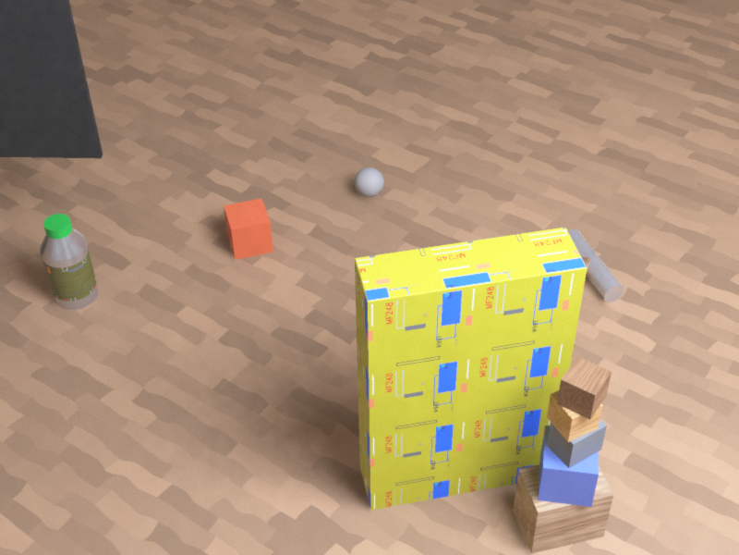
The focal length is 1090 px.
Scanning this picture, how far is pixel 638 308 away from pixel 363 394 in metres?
0.442

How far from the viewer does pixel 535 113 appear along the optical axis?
159.7 cm

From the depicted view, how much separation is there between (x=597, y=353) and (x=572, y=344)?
27.5 centimetres

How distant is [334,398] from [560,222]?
0.413 m

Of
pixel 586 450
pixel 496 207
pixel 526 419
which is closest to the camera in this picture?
pixel 586 450

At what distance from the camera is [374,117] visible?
5.232ft

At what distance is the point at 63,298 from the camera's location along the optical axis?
1.293 m

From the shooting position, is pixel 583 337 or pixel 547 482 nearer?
pixel 547 482

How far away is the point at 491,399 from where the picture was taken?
1010 millimetres

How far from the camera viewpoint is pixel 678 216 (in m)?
1.421

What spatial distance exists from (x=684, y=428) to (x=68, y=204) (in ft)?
2.740

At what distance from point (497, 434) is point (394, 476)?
10.8 centimetres

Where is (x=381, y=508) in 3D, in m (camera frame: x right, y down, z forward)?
(0.012, 0.232, 1.091)

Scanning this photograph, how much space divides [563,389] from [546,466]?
0.296ft

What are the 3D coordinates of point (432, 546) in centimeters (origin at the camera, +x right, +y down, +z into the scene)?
(6.2, 26.2, 105.9)

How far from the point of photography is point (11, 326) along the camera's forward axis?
128.5cm

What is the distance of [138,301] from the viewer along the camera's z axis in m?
1.315

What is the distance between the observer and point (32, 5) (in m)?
1.154

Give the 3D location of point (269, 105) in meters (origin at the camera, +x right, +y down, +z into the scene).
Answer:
(-0.149, -0.256, 1.619)

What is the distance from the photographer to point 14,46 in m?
1.189

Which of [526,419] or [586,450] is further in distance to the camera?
[526,419]

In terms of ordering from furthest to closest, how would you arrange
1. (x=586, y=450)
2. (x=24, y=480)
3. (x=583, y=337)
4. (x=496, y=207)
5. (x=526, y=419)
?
(x=496, y=207)
(x=583, y=337)
(x=24, y=480)
(x=526, y=419)
(x=586, y=450)
